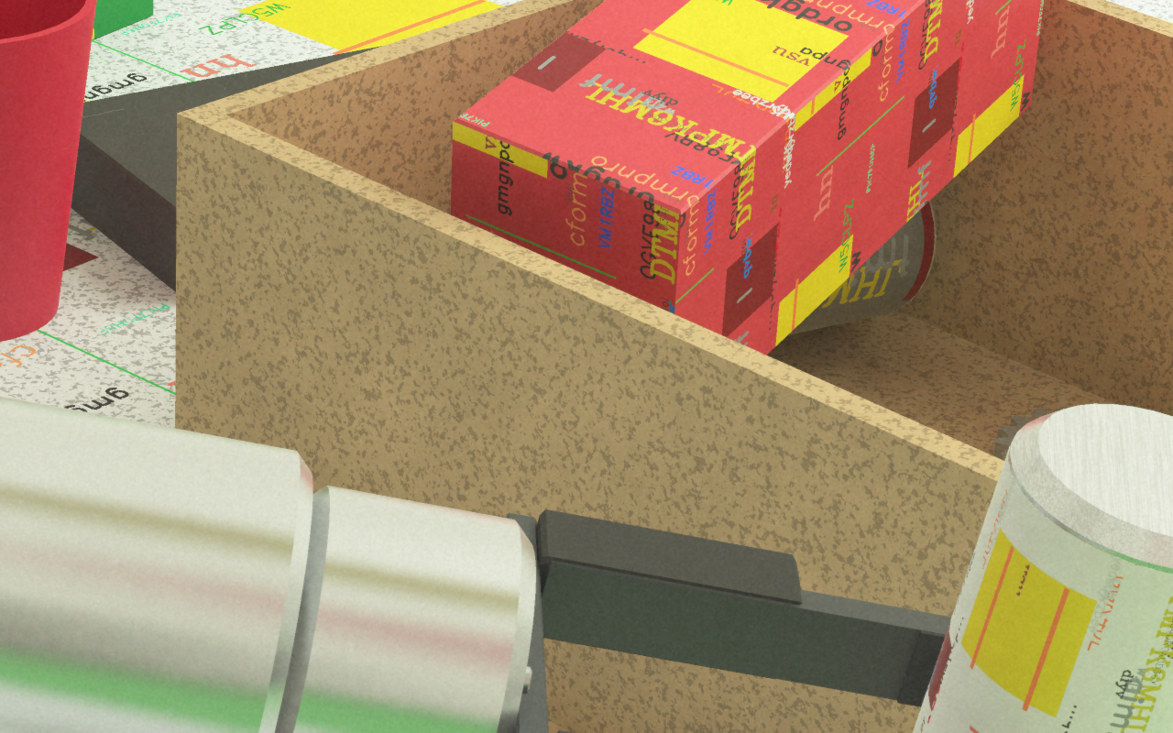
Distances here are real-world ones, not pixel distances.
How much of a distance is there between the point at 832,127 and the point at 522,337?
112mm

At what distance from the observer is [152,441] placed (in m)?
0.726

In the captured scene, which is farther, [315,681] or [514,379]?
[514,379]

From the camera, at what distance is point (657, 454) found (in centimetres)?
97.6

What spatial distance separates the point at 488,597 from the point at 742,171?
31.1 centimetres

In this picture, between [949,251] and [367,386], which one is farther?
[949,251]

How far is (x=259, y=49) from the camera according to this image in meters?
1.433

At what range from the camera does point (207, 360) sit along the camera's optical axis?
108.8 cm

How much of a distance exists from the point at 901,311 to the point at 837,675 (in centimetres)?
47.8

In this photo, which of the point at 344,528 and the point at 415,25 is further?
the point at 415,25

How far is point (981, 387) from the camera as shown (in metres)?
1.211

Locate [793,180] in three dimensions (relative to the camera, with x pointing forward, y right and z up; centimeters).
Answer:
(104.5, 5.3, 4.7)

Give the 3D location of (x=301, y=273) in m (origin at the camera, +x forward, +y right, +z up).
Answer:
(1.049, -0.073, 0.024)

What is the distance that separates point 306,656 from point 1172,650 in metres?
0.152

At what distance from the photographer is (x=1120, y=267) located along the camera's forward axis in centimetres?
118.9

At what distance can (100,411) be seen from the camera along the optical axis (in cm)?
117.6

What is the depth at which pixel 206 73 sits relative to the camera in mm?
1410
